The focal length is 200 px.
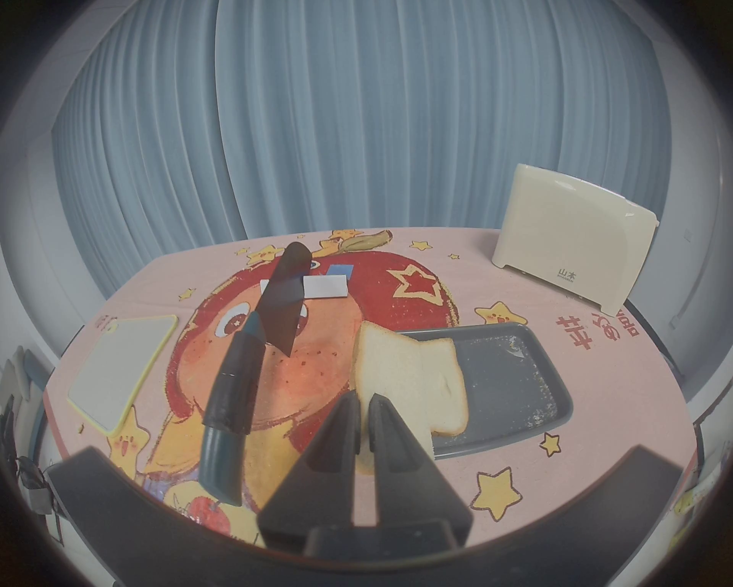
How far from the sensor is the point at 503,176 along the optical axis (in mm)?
727

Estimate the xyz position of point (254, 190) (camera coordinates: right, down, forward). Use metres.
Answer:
(-0.534, -0.496, 0.814)

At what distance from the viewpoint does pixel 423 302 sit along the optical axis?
23.0cm

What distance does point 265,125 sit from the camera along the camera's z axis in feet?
2.083

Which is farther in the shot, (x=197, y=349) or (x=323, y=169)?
(x=323, y=169)

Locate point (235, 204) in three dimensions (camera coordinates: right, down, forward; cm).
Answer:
(-66.5, -45.5, 85.2)

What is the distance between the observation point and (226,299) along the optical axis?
0.854ft

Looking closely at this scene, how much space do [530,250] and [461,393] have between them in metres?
0.246

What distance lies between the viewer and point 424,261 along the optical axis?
30.9cm

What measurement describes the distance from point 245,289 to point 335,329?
0.176 m

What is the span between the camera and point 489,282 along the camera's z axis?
25.4 centimetres

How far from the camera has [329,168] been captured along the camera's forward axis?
2.514ft

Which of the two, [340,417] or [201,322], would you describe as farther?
[201,322]

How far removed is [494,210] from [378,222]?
593mm

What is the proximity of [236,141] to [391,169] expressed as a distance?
71.6cm

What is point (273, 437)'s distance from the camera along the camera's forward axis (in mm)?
121

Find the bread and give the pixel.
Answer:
(415,375)

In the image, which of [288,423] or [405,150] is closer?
[288,423]
